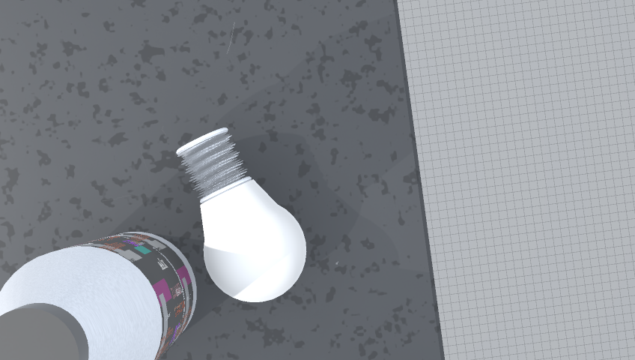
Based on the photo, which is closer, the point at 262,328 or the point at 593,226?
the point at 262,328

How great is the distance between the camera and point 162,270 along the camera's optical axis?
414 mm

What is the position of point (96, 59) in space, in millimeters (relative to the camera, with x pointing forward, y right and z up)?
(485, -102, 56)

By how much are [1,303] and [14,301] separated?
0.015 m

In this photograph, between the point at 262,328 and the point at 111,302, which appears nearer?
the point at 111,302

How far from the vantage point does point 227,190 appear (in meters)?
0.450

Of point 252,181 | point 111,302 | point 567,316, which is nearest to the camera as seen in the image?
point 111,302

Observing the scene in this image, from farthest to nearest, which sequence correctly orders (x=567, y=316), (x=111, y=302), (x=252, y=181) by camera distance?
(x=567, y=316) > (x=252, y=181) > (x=111, y=302)

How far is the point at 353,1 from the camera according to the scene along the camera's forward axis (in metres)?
0.485

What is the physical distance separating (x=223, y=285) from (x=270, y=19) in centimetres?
12.6

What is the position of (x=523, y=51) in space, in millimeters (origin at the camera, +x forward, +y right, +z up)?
(1268, 249, 155)

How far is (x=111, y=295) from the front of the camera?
0.344 meters

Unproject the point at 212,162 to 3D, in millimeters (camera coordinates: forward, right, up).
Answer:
(455, -46, 8)

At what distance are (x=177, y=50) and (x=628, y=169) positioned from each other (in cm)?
89.9

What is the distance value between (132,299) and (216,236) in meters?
0.099

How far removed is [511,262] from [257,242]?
0.870 m

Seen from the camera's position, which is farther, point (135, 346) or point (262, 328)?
point (262, 328)

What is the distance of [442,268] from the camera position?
4.158 feet

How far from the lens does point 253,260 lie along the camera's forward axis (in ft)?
1.443

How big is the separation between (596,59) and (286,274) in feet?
2.989

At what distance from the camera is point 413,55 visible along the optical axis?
4.158 ft

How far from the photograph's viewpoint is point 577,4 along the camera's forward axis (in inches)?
49.90

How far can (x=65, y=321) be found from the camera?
0.307m
